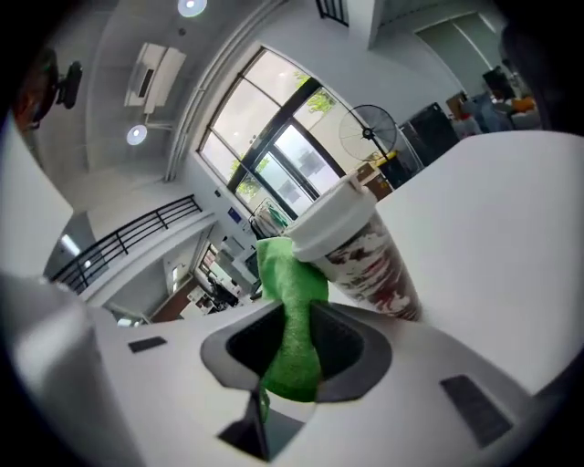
| real distance the surface at (211, 267) to the surface at (255, 231) | 12.0 ft. |
| the surface at (250, 170) distance from viewpoint | 10.7 ft. |
| measured depth of the surface at (243, 212) | 12.0 ft. |
